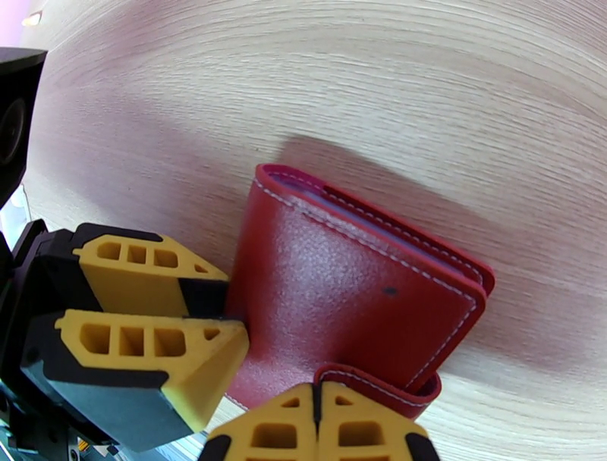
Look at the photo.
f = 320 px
(1) How far must the end effector travel sideways and vertically to aim directly at the card holder at (x=342, y=286)? A rough figure will do.
Solution: 5mm to the right, 37mm up
(2) Tell me how much farther the gripper must advance to line up with the card holder at (x=342, y=286). A rough figure will do.
Solution: 8mm
